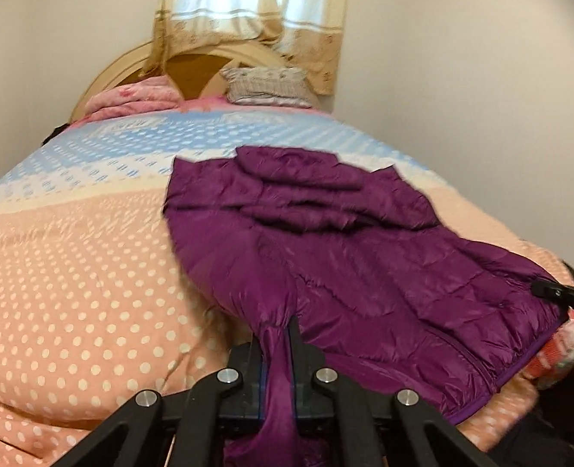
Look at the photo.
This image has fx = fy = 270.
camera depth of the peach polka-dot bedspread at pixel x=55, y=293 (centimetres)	21.8
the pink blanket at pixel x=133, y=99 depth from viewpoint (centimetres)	115.5
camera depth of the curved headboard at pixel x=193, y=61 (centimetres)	149.2
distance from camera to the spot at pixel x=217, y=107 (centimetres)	136.1
